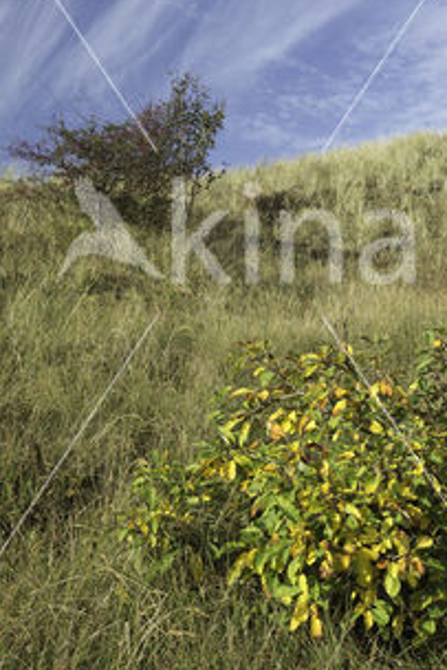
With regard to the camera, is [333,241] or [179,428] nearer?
[179,428]

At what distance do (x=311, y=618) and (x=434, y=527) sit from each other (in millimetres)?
739

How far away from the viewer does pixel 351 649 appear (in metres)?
3.02

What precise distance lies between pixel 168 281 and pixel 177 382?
152 inches

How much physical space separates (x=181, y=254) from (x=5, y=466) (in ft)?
22.6

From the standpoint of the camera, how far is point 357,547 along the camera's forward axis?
2.79 metres

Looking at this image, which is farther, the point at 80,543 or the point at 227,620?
the point at 80,543

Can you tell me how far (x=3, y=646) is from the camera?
2838mm

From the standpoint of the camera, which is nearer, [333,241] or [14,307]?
[14,307]

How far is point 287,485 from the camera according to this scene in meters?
3.12

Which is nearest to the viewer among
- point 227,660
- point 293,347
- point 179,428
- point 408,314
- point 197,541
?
point 227,660

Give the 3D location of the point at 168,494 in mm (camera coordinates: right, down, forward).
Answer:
(-273, 780, 3691)

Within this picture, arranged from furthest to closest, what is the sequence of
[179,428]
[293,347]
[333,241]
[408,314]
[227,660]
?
[333,241] > [408,314] > [293,347] > [179,428] > [227,660]

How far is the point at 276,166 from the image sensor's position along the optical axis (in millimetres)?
18592

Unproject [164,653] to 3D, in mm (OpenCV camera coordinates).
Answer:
(-225, 1201, 2916)

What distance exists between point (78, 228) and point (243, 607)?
869cm

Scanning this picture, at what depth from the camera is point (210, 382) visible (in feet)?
18.3

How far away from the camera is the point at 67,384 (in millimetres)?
5424

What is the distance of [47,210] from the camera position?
37.8ft

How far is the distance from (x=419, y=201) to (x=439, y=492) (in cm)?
1368

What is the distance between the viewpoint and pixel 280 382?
3.96m

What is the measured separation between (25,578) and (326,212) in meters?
12.5

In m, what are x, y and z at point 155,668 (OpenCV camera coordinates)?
(-0.25, 1.23, 2.85)
